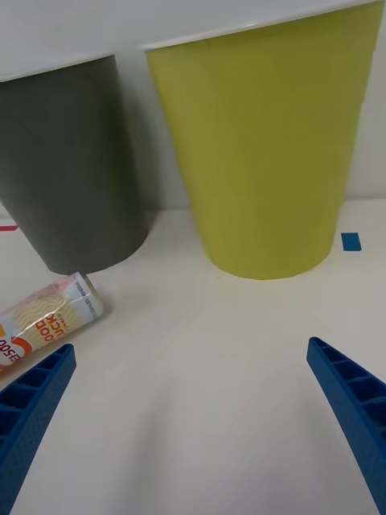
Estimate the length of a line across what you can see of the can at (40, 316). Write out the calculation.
Actual size ≈ 5.1 cm
Edge pixels: (29, 296), (54, 341)
Size in the image = √((54 − 29)² + (341 − 296)²) = 51 px
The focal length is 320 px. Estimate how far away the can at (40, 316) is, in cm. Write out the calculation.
Distance from the camera = focal length × actual size / size in the image = 320 × 5.1 / 51 = 32.0 cm
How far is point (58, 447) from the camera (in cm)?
23.5
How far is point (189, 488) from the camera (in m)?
0.20
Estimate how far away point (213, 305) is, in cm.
32.6
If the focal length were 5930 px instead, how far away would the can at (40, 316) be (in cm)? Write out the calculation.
Distance from the camera = focal length × actual size / size in the image = 5930 × 5.1 / 51 = 593.0 cm
